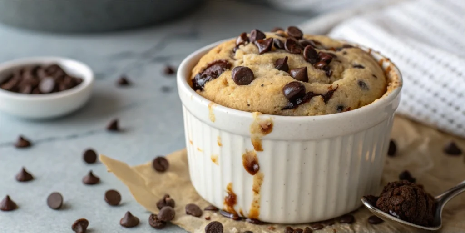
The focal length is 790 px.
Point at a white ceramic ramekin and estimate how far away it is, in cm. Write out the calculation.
Pixel: (287, 155)
Endpoints: (188, 151), (383, 158)
Size in the image = √((383 - 188)² + (158 - 151)²) = 195 px
True size ≈ 8.0 cm
Depth = focal length × true size / size in the image = 790 × 8.0 / 195 = 32.4 cm
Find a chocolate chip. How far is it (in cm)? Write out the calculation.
Pixel: (210, 73)
Endpoints: (192, 86), (227, 61)
Size in the image = √((227 - 192)² + (86 - 61)²) = 43 px
True size ≈ 1.8 cm
Depth = focal length × true size / size in the image = 790 × 1.8 / 43 = 33.1 cm
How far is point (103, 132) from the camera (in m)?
0.415
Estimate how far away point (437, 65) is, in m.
0.395
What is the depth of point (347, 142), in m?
0.316
